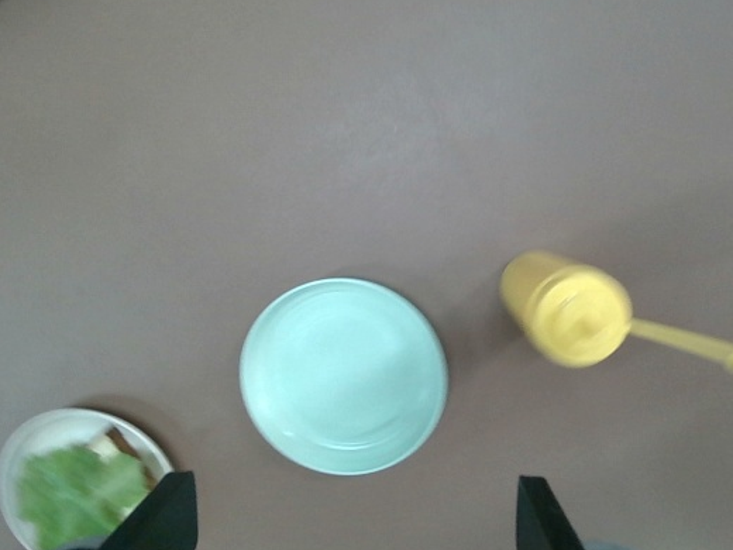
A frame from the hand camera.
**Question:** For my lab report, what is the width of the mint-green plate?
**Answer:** 20.1 cm, roughly.

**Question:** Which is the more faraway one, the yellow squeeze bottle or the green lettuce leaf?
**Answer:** Looks like the green lettuce leaf.

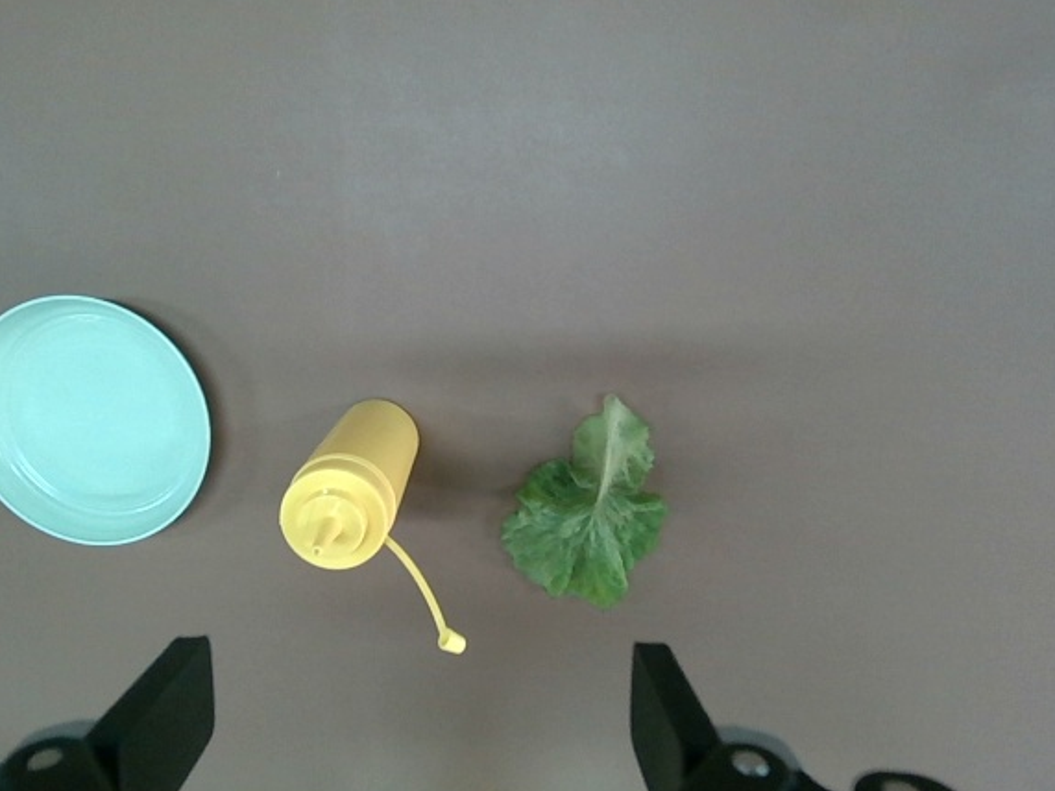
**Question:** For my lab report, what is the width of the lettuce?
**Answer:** 11.3 cm, roughly.

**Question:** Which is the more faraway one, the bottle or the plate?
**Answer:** Looks like the plate.

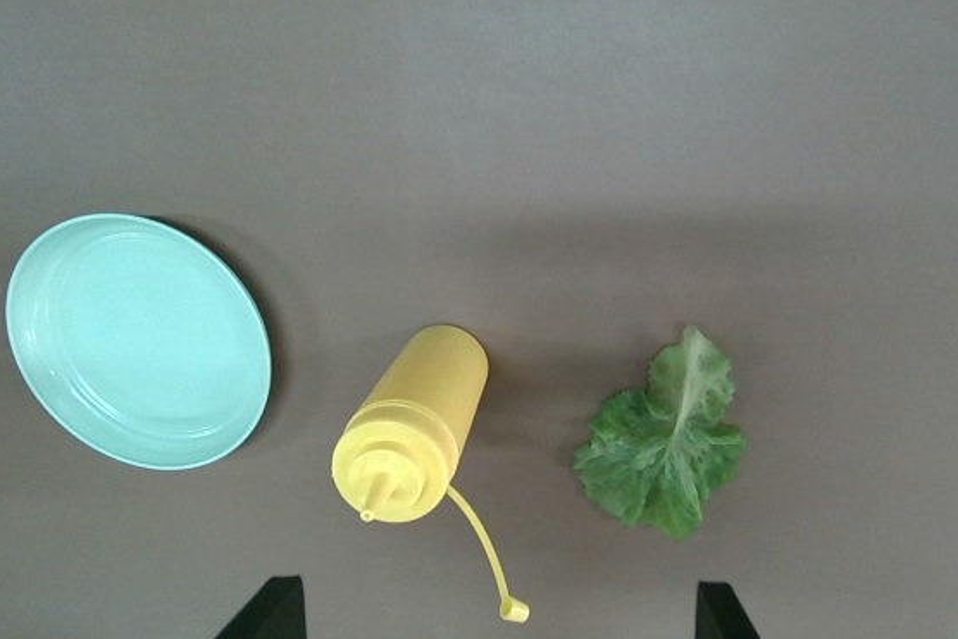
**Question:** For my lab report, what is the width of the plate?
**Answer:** 19.7 cm, roughly.

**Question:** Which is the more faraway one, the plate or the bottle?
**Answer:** Looks like the plate.

